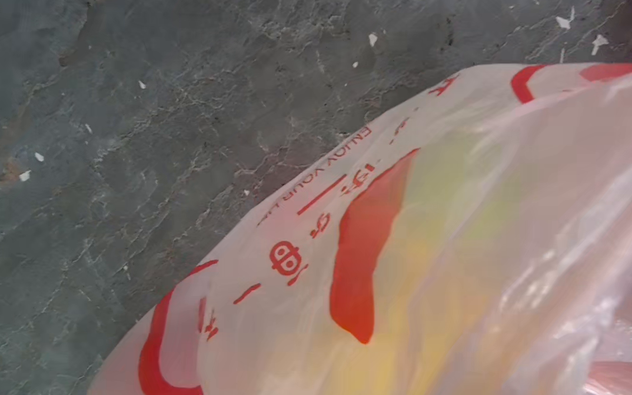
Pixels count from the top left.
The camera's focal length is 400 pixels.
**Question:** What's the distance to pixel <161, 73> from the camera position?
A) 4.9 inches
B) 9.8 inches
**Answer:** B)

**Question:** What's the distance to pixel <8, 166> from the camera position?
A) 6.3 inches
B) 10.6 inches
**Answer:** B)

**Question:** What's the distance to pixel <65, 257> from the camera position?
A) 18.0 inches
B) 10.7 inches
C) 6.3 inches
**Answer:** B)

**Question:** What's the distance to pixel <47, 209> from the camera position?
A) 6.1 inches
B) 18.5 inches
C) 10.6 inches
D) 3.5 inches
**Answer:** C)

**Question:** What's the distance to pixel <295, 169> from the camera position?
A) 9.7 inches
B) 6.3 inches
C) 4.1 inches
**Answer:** A)

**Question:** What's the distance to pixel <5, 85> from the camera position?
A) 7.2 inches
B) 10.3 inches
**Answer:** B)

